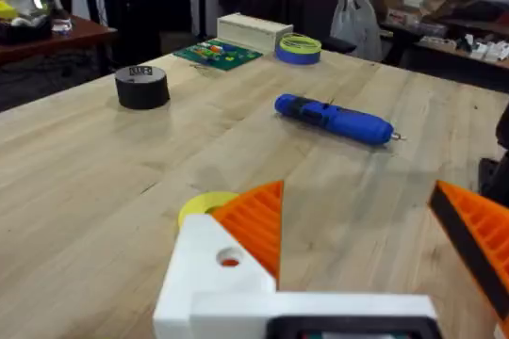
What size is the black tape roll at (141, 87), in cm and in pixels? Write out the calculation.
Physical span ≈ 8.2 cm
Edge pixels: (117, 90), (167, 84)
Span in the image = √((167 − 117)² + (90 − 84)²) = 50 px
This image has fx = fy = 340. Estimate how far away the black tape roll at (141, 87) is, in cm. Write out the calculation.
Distance from the camera = focal length × physical span ÷ span in the image = 340 × 8.2 ÷ 50 = 55.8 cm
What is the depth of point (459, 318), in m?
0.32
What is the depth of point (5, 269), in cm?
31.2
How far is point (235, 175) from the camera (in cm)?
46.1
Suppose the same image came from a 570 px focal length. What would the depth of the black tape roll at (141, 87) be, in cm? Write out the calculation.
Distance from the camera = focal length × physical span ÷ span in the image = 570 × 8.2 ÷ 50 = 93.5 cm
